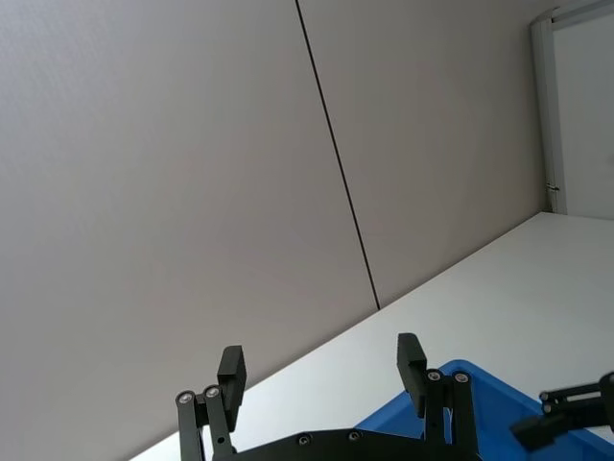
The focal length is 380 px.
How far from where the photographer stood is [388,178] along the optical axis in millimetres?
576

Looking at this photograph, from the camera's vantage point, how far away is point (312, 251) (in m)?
0.535

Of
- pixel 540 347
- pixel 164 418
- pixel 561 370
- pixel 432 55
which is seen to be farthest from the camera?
pixel 432 55

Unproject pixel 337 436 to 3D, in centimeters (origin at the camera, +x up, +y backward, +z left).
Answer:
(-7.0, -12.4, -0.9)

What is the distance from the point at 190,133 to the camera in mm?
437

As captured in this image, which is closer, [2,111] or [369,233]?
[2,111]

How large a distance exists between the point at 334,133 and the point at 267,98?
106mm

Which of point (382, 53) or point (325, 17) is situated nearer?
point (325, 17)

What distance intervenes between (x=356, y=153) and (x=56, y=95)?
0.364 meters

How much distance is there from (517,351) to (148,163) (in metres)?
0.474

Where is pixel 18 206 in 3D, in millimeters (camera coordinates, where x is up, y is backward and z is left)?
(19, -372, 289)

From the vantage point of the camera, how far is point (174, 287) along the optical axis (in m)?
0.454

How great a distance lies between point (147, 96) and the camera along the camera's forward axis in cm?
41.0

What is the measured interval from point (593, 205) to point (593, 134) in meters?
0.127

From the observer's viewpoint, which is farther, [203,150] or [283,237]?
[283,237]

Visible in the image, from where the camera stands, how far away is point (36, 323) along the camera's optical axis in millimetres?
393

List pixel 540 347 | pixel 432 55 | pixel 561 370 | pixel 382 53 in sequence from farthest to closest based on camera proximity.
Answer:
pixel 432 55
pixel 382 53
pixel 540 347
pixel 561 370

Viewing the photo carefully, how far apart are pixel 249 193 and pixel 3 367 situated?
31.8cm

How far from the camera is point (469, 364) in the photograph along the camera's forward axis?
0.345 m

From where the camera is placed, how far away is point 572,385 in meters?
0.376

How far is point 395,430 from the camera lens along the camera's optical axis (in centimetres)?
32.0

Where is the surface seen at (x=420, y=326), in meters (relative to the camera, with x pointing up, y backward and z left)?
(-0.142, -0.529, -0.157)

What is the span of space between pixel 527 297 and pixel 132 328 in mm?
517
